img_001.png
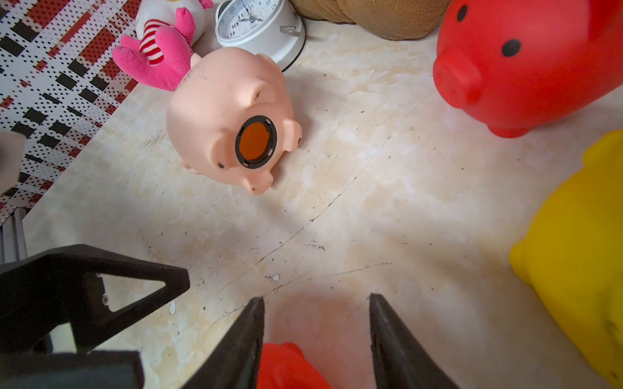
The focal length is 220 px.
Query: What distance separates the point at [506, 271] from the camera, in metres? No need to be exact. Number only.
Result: 0.14
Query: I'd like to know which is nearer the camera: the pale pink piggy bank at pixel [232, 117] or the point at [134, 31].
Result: pale pink piggy bank at pixel [232, 117]
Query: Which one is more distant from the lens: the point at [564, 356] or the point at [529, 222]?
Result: point at [529, 222]
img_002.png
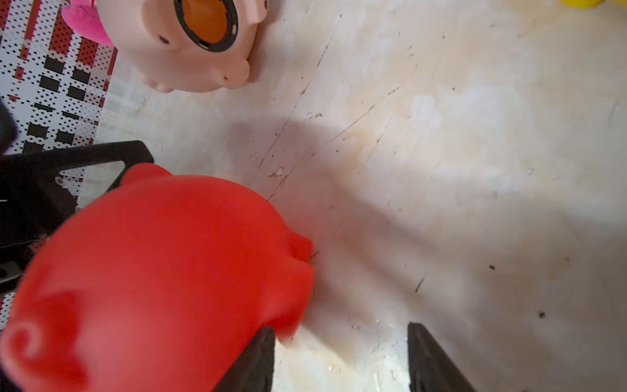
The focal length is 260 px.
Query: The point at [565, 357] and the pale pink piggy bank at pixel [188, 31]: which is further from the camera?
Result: pale pink piggy bank at pixel [188, 31]
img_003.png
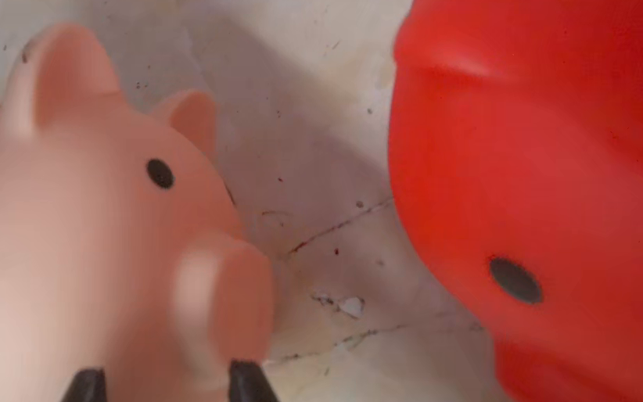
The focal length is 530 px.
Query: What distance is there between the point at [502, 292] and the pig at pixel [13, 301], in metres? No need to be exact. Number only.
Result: 0.08
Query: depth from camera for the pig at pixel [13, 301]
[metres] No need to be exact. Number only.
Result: 0.09
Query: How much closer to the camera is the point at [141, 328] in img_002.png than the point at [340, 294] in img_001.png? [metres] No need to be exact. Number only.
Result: 0.09
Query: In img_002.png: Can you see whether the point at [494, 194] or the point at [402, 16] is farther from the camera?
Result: point at [402, 16]
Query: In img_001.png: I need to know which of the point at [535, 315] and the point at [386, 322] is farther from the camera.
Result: point at [535, 315]
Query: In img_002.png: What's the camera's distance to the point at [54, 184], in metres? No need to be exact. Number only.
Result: 0.17
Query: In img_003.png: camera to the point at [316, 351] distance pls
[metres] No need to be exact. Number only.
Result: 0.18
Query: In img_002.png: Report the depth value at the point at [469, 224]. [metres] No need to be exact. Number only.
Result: 0.12
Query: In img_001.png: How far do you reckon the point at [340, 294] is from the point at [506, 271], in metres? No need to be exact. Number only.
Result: 0.11
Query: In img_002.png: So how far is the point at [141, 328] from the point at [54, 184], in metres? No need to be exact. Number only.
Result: 0.14
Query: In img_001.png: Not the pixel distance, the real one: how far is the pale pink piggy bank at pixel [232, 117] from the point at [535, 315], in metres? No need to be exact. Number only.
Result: 0.23
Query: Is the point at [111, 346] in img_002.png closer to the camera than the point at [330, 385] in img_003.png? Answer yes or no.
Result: yes
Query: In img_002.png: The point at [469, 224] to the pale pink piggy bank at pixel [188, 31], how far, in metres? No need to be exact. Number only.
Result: 0.21
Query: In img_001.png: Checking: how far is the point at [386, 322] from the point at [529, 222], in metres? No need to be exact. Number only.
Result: 0.14
